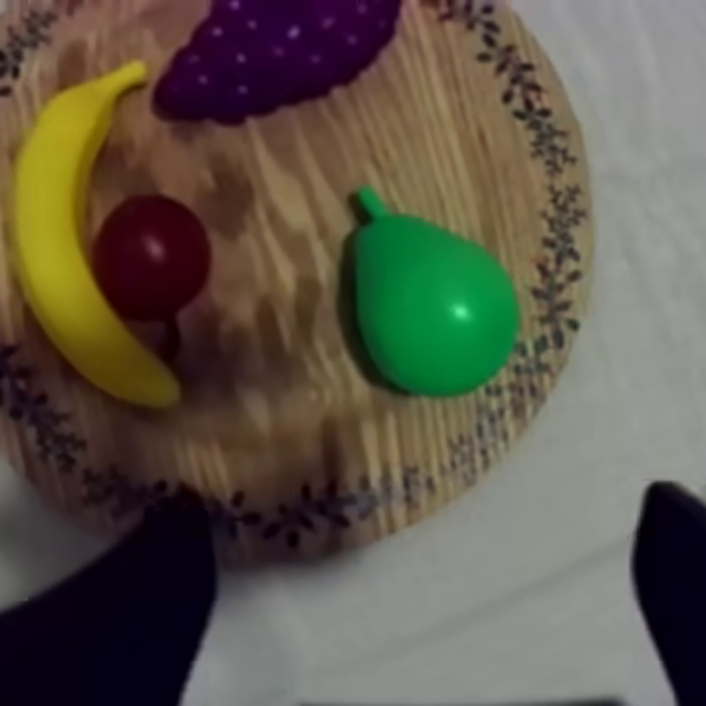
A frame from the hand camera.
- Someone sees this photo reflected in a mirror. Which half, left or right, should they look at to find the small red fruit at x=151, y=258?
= right
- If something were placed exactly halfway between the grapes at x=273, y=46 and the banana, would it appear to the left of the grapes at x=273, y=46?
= yes
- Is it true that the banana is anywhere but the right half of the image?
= yes
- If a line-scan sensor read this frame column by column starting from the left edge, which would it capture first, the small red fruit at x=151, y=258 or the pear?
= the small red fruit
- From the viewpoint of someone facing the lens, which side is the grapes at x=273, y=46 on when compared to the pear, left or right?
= right
